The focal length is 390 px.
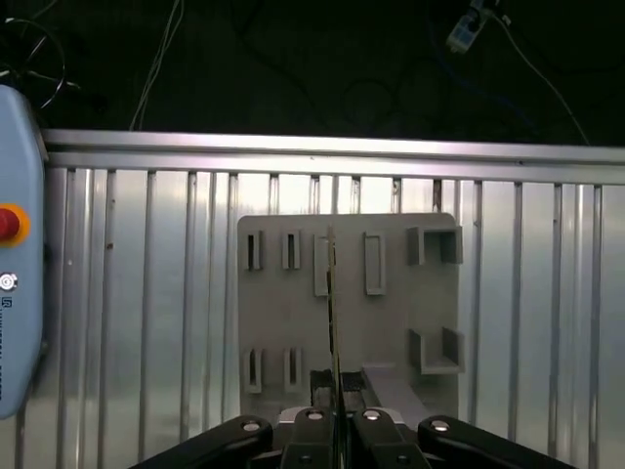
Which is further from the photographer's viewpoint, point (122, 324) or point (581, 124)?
point (581, 124)

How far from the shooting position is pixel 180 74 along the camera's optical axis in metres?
1.221

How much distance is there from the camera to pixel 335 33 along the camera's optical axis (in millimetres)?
1221

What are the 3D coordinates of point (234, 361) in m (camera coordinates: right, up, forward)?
(-0.075, -0.118, 0.374)

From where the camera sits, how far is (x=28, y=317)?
1.095ft

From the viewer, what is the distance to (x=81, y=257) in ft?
1.227

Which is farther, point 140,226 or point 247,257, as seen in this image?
point 140,226

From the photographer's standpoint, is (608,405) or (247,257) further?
(608,405)

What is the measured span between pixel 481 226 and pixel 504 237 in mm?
25

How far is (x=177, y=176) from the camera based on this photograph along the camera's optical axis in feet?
1.237

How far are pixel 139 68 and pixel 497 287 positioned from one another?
4.157 ft

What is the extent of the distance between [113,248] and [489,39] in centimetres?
131.5

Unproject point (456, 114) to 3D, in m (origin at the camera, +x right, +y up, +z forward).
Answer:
(0.460, 0.397, 1.224)

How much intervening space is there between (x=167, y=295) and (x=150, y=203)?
92 mm

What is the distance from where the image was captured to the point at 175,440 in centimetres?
37.2

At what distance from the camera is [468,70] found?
1.225 m

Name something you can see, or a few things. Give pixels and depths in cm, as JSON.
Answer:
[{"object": "red button", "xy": [8, 223], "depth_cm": 31.7}, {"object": "tray", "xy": [294, 323], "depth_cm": 36.6}]

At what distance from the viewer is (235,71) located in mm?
1221
